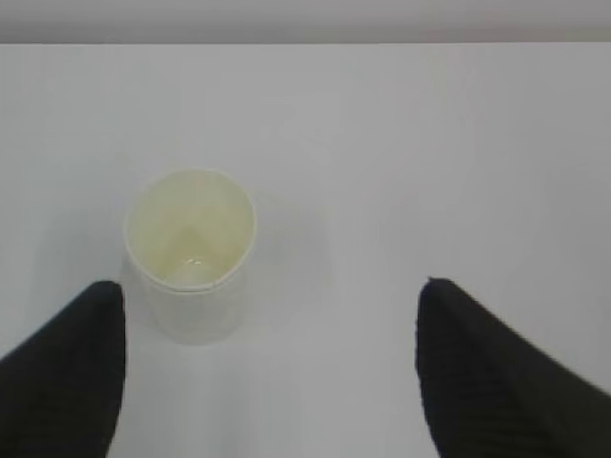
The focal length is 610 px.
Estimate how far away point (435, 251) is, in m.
0.41
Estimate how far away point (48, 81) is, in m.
0.51
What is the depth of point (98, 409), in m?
0.10
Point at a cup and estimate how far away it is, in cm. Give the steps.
Pixel: (190, 229)
Endpoints: (190, 170), (190, 343)
Size in the image = 343 - 170 = 173 px
Actual size ~ 10.1 cm
Depth = focal length * actual size / size in the image = 610 * 10.1 / 173 = 35.6 cm
